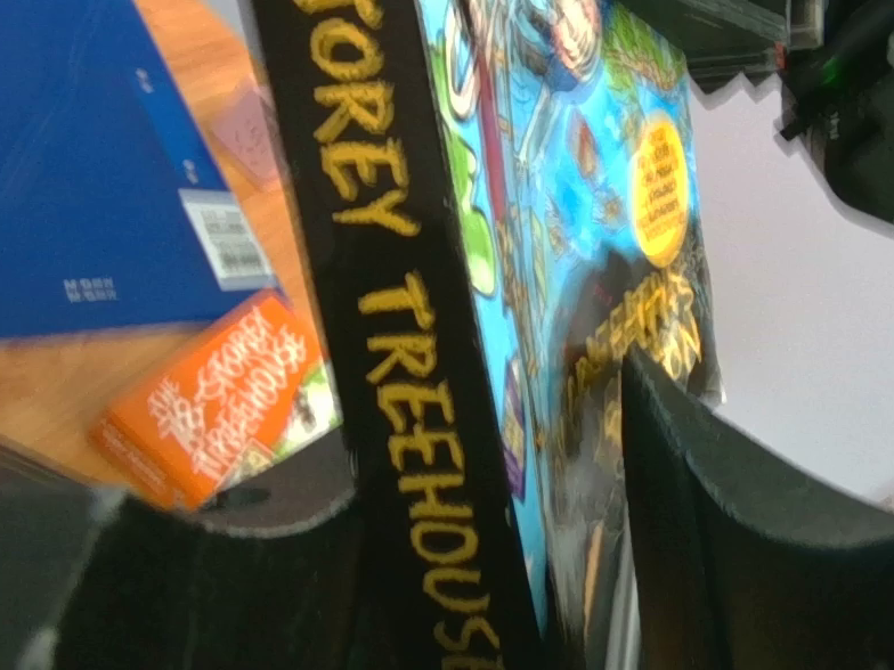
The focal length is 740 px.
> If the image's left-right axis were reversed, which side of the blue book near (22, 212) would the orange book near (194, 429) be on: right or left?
left
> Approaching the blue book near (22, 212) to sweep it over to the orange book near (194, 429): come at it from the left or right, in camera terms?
left
